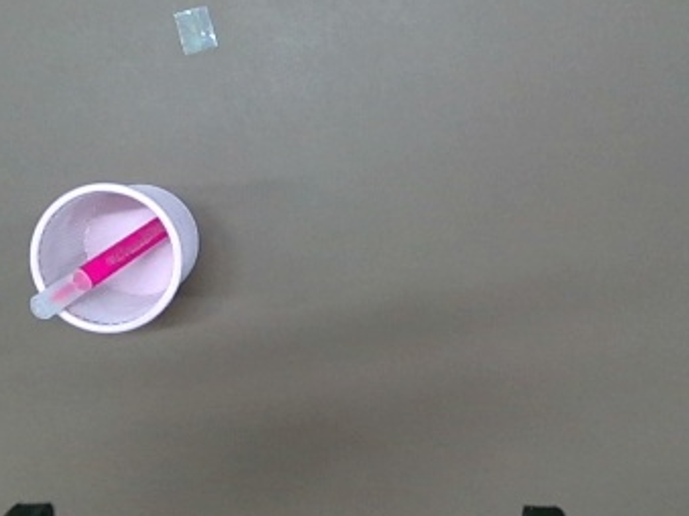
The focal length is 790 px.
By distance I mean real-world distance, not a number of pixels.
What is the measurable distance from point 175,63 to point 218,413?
0.828 ft

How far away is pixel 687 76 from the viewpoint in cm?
56.0

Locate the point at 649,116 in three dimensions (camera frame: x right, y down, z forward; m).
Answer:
(0.219, -0.102, 0.563)

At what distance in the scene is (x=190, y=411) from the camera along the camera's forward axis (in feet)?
1.899

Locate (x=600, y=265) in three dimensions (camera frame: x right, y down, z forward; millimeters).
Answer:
(187, 5, 577)

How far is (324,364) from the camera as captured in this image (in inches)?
22.77

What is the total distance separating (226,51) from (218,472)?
0.305 m

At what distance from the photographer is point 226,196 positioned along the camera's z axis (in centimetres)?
55.7

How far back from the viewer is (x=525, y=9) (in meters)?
0.547

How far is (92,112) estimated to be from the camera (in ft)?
1.785

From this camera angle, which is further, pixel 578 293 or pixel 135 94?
pixel 578 293

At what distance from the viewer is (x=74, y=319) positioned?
475 millimetres

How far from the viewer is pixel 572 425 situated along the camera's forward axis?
594mm

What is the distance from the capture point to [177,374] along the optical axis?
1.884ft

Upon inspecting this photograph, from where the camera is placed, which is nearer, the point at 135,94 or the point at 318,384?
the point at 135,94

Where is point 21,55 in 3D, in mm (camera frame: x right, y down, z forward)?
(-223, -140, 536)

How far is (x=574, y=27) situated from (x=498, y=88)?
0.068 m

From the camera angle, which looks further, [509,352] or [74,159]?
[509,352]

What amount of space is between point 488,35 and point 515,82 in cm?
3.8

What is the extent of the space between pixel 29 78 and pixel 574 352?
437 millimetres

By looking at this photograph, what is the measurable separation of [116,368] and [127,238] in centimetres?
12.5
